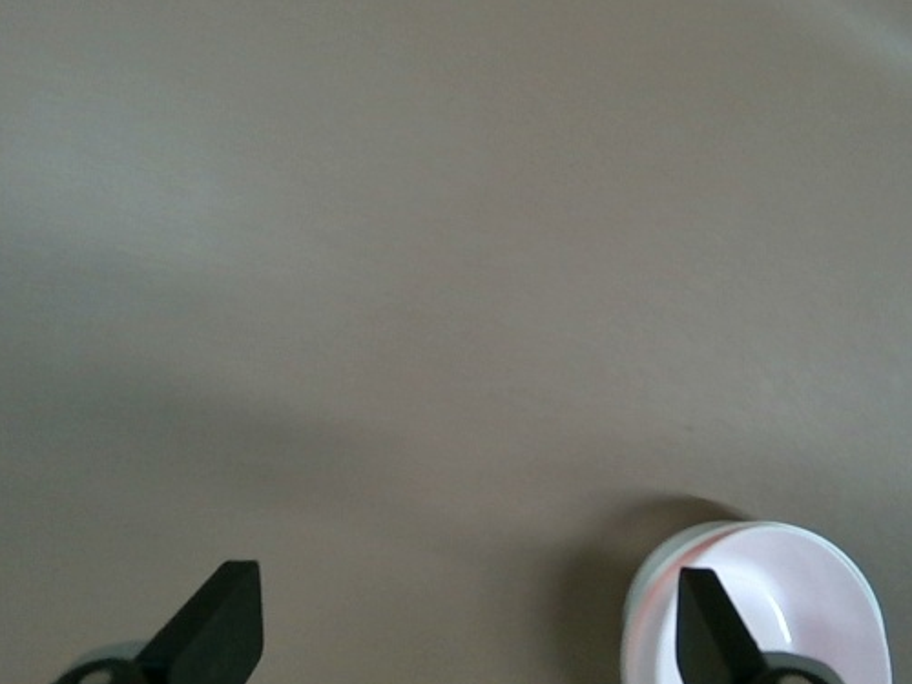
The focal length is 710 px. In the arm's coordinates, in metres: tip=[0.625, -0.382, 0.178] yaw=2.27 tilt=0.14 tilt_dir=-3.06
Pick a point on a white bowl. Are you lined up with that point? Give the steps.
White bowl: pixel (803, 597)
Going straight down, the gripper lands at: (463, 479)
Error right in the picture: about 0.151 m
Error up in the picture: about -0.051 m
Picture right, in the arm's axes = (cos(yaw), sin(yaw)) = (cos(2.27), sin(2.27)) = (-0.644, 0.765)
Picture up, in the arm's axes = (-sin(yaw), cos(yaw)) = (-0.765, -0.644)
Move = error right * picture right + error up * picture up = 0.151 * (-0.644, 0.765) + (-0.051) * (-0.765, -0.644) = (-0.058, 0.148) m
New position = tip + move = (0.625, -0.382) + (-0.058, 0.148) = (0.567, -0.234) m
Distance to move = sqrt((-0.058)^2 + 0.148^2) = 0.159 m
Lined up (within 0.02 m)? 0.159 >= 0.02, so no
